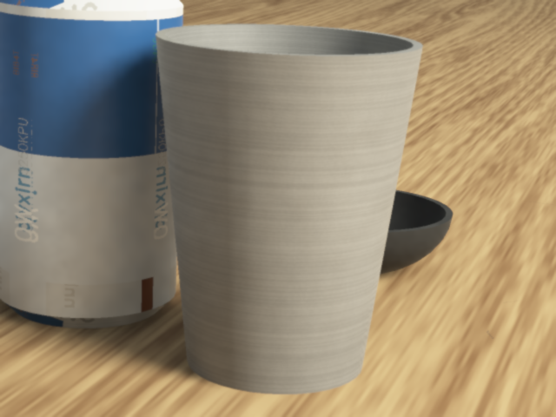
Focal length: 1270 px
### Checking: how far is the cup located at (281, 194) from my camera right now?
15 inches

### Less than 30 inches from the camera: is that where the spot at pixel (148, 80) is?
yes

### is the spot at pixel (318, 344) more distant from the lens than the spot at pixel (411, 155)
no

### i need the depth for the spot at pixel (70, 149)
17 inches

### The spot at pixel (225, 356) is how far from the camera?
16 inches

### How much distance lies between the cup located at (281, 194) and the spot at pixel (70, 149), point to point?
4 inches

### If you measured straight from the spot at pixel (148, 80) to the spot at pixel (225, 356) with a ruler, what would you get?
4 inches

